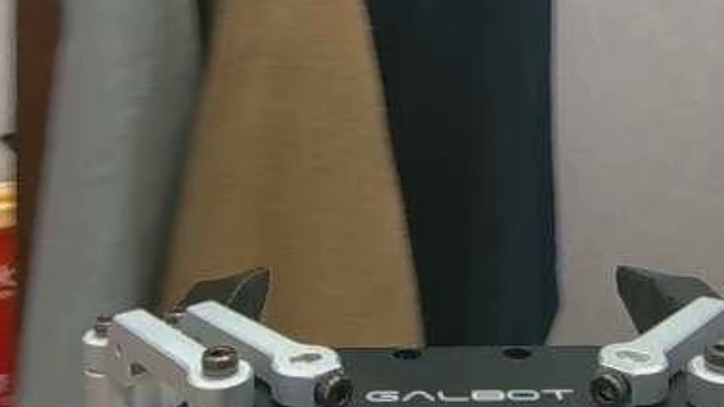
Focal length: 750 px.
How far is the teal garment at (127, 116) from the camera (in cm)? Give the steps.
Physical size: about 7.7 cm
Opposite edges: (50, 113), (189, 119)
Apparent size = sqrt((189 - 50)^2 + (119 - 113)^2) = 139 px
Depth = focal length * physical size / apparent size = 750 * 7.7 / 139 = 41.5 cm
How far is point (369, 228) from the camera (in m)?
0.420
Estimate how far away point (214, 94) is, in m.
0.431
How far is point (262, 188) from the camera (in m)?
0.417
